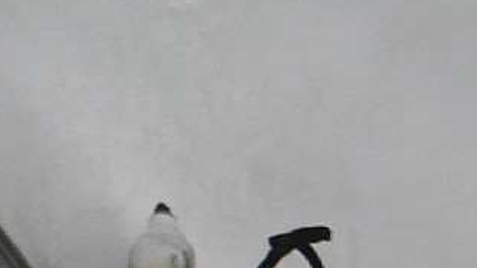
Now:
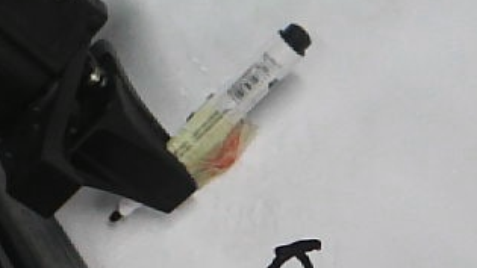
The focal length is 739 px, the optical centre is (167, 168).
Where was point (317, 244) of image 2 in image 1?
[325, 233]
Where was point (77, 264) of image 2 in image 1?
[13, 256]
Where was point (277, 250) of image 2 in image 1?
[273, 241]
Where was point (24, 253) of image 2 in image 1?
out of view
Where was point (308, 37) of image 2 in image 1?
moved
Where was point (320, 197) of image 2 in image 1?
[326, 168]
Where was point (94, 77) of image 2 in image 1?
moved
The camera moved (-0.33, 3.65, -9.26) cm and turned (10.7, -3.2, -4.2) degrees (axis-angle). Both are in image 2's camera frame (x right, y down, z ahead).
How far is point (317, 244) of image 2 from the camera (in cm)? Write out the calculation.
In image 1: (325, 233)
Lens distortion: small
Without the rotation = (325, 233) rotated by (-10.7, 3.2, 4.2) degrees = (365, 392)
Disparity in y = 392 - 244 = 148 px
Pixels from centre = 392 - 168 = 224 px
Depth = (focal length · move down - pixels from centre · move ahead) / disparity = (739 · 3.65 - 224 · (-9.26)) / 148 = (2697.35 - (-2074.24)) / 148 = 4771.59 / 148 = 32.2 cm
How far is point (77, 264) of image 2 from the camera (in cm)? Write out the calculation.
In image 1: (13, 256)
Lens distortion: small
Without the rotation = (13, 256) rotated by (-10.7, 3.2, 4.2) degrees = (39, 388)
Disparity in y = 388 - 264 = 124 px
Pixels from centre = 388 - 168 = 220 px
Depth = (focal length · move down - pixels from centre · move ahead) / disparity = (739 · 3.65 - 220 · (-9.26)) / 124 = (2697.35 - (-2037.2)) / 124 = 4734.55 / 124 = 38.2 cm
